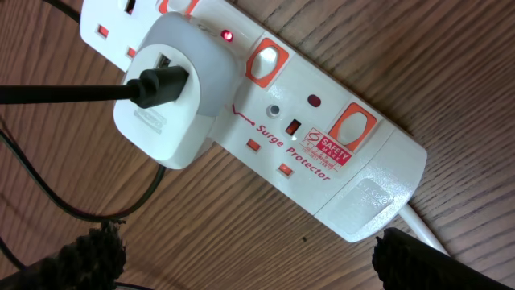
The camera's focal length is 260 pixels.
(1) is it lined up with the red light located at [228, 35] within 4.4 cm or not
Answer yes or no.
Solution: No
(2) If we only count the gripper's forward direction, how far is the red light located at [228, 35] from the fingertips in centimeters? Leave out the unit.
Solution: 7.0
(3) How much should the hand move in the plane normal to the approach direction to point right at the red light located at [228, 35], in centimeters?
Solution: 1.4 to the left and 6.6 up
